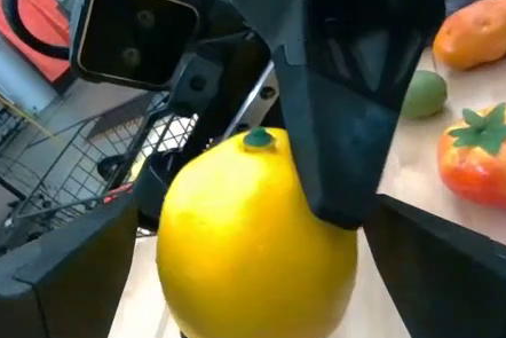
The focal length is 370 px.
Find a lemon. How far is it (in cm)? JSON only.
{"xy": [248, 233], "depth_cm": 7.6}
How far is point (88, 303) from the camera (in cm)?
7.6
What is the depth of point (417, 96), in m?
0.376
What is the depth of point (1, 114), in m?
5.534
